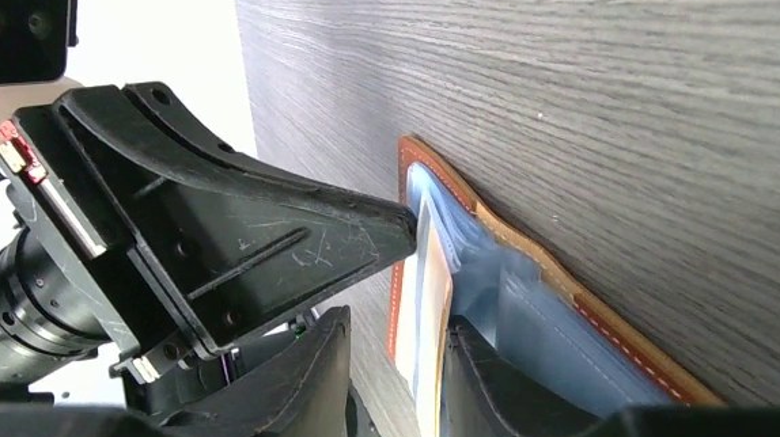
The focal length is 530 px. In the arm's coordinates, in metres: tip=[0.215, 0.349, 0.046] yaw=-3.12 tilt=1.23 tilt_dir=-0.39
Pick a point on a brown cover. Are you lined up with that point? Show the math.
Brown cover: pixel (678, 383)
Spot straight below the gripper: (489, 303)
Gap right in the picture: about 0.066 m
Gap up in the picture: about 0.023 m (as if seen from straight overhead; perspective puts the point's pixel below the landing spot)
Picture right, in the arm's axes = (cos(yaw), sin(yaw)) = (cos(-3.12), sin(-3.12)) = (-1.000, -0.022)
Picture up, in the arm's axes = (-sin(yaw), cos(yaw)) = (0.022, -1.000)
Move = gap right * picture right + gap up * picture up = 0.066 * (-1.000, -0.022) + 0.023 * (0.022, -1.000) = (-0.065, -0.024) m
New position = tip + move = (0.215, 0.349) + (-0.065, -0.024) = (0.150, 0.325) m
Length of the move = sqrt((-0.065)^2 + (-0.024)^2) = 0.069 m
Lined up (within 0.02 m)? 0.069 >= 0.02, so no
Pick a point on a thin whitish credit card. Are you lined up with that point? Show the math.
Thin whitish credit card: pixel (427, 284)
Spot straight below the gripper: (489, 303)
Gap right in the picture: about -0.020 m
Gap up in the picture: about -0.002 m
Picture right, in the arm's axes = (cos(yaw), sin(yaw)) = (cos(-3.12), sin(-3.12)) = (-1.000, -0.022)
Picture up, in the arm's axes = (-sin(yaw), cos(yaw)) = (0.022, -1.000)
Move = gap right * picture right + gap up * picture up = -0.020 * (-1.000, -0.022) + (-0.002) * (0.022, -1.000) = (0.020, 0.002) m
New position = tip + move = (0.215, 0.349) + (0.020, 0.002) = (0.235, 0.351) m
Length of the move = sqrt(0.020^2 + 0.002^2) = 0.02010 m
Lined up (within 0.02 m)? 0.02010 >= 0.02, so no
